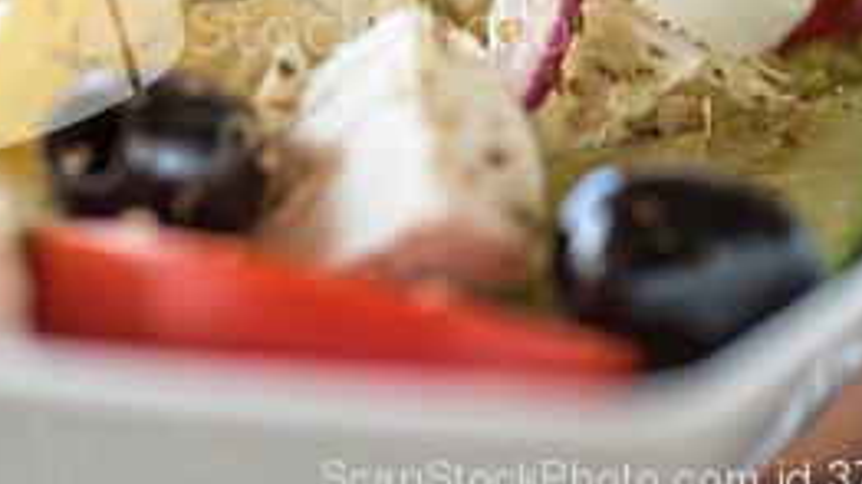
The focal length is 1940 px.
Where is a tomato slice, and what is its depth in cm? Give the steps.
Pixel: (281, 307)
Endpoints: (37, 268), (636, 360)
Size in pixels = √((636 − 37)² + (360 − 268)²) = 606 px
True size ≈ 4.3 cm
Depth = focal length × true size / size in pixels = 1940 × 4.3 / 606 = 13.8 cm
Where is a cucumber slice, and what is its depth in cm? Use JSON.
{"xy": [797, 162], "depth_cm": 17.3}
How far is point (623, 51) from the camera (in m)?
0.175
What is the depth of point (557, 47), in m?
0.167
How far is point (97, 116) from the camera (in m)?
0.153
